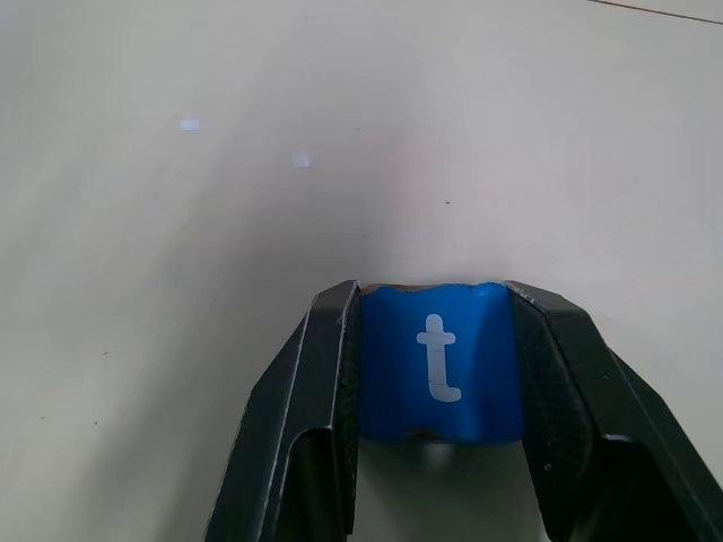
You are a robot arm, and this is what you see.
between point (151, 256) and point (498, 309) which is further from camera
point (151, 256)
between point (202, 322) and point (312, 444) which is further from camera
point (202, 322)
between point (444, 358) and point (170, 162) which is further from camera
point (170, 162)
